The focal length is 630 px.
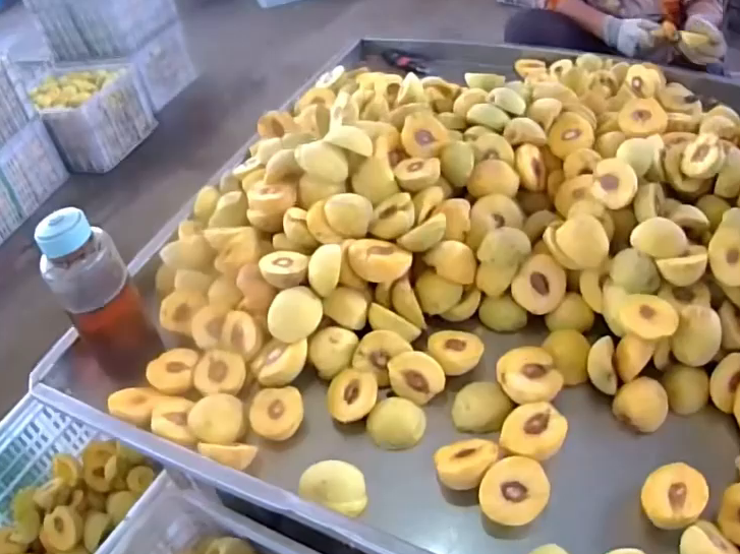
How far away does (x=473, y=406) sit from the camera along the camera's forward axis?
682mm

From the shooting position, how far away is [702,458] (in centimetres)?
67.7

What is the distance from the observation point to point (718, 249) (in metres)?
0.670

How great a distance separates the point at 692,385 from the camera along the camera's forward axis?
2.160 feet

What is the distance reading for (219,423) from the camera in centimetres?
68.2

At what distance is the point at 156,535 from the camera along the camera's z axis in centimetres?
79.0

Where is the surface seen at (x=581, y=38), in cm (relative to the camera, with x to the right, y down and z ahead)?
(50.4, -53.3, 130.1)

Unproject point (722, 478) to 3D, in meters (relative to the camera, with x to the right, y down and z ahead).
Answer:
(0.459, 0.232, 0.669)

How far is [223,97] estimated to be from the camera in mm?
2384

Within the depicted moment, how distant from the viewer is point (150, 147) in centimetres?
232.9

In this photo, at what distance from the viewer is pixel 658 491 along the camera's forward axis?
0.566 m

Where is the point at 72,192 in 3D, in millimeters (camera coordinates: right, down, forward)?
(-1030, -312, 2021)
